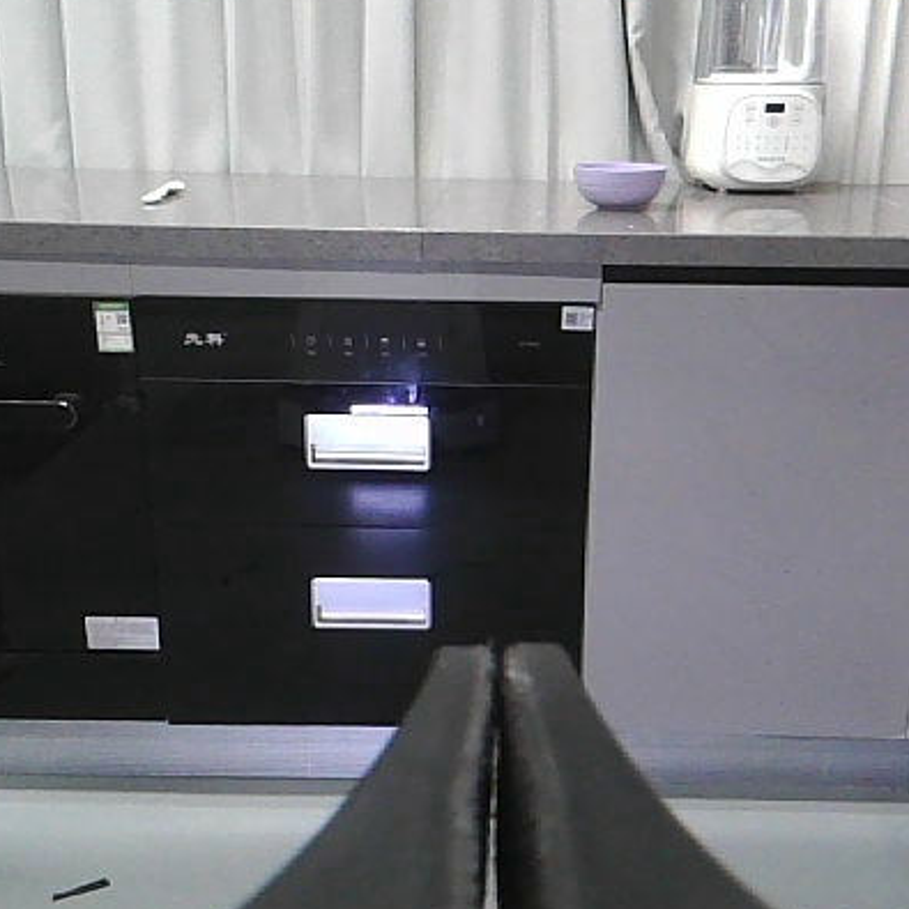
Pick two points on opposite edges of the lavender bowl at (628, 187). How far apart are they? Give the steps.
Real size ~ 11.4 cm
Edges: (578, 187), (661, 187)
Size in pixels = 661 - 578 = 83 px
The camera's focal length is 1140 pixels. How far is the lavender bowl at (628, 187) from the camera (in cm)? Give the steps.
Depth = focal length * real size / size in pixels = 1140 * 11.4 / 83 = 156.6 cm
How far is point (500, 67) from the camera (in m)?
1.931
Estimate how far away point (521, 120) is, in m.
1.977
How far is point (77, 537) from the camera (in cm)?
154.6
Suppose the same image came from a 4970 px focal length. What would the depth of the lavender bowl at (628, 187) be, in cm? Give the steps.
Depth = focal length * real size / size in pixels = 4970 * 11.4 / 83 = 682.6 cm
